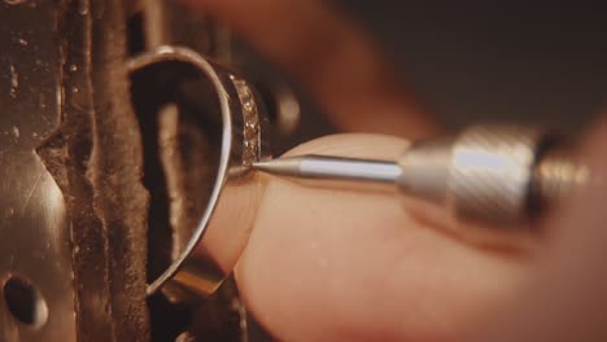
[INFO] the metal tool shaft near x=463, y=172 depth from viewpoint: 0.083 metres
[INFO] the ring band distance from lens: 0.097 metres
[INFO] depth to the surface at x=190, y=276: 0.098 metres
